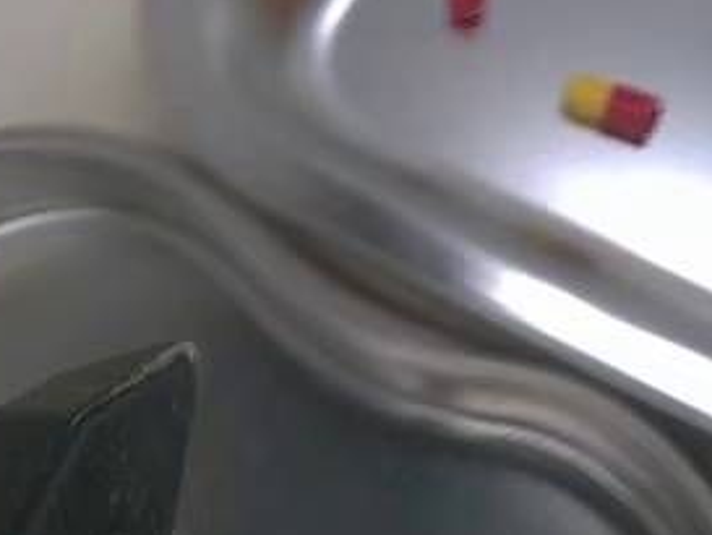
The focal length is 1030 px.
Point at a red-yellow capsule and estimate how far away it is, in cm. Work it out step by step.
Location: (624, 110)
Endpoints: (564, 93), (658, 124)
Apparent span = √((658 − 564)² + (124 − 93)²) = 99 px
Actual span ≈ 1.9 cm
Depth = focal length × actual span / apparent span = 1030 × 1.9 / 99 = 19.8 cm
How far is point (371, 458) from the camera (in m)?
0.172
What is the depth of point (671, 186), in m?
0.194
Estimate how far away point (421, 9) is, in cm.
21.3
